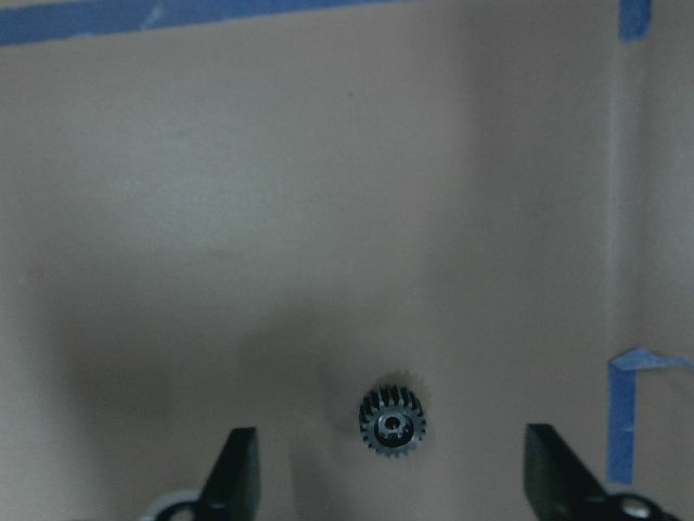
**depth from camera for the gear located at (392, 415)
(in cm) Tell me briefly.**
That's 16.7 cm.

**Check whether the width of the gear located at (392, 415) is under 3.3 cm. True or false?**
true

